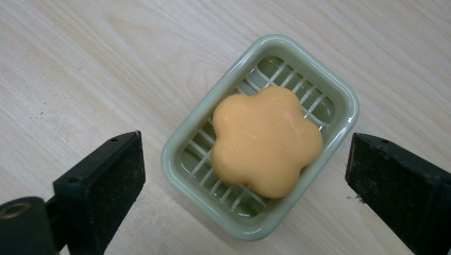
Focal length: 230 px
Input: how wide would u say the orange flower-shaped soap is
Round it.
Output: I'd estimate 6 cm.
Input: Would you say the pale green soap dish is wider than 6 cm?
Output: Yep.
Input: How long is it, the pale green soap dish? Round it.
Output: It comes to about 12 cm.
